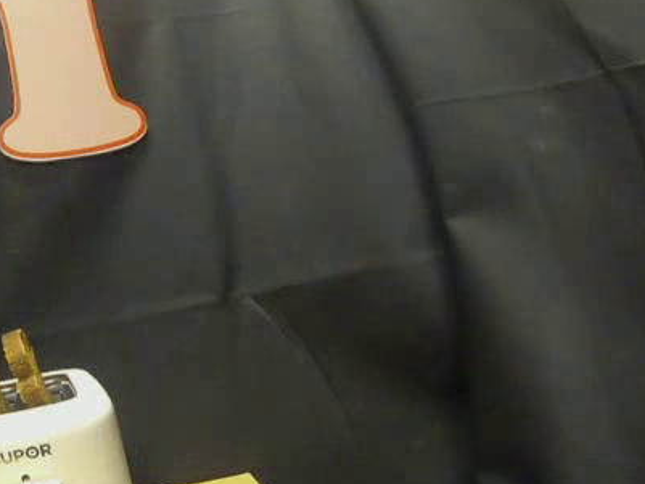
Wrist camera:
measured depth of the spot at pixel 78,483: 22.6 centimetres
the spot at pixel 184,63 range from camera: 56.5 centimetres
the spot at pixel 361,116 depth estimate: 53.2 centimetres
closest to lens, the spot at pixel 338,240 or the spot at pixel 478,357: the spot at pixel 478,357
camera-to-spot at pixel 264,227 distance: 54.0 centimetres
the spot at pixel 184,63 / the spot at pixel 137,311 distance: 33.4 centimetres
the spot at pixel 137,311 depth estimate: 48.8 centimetres
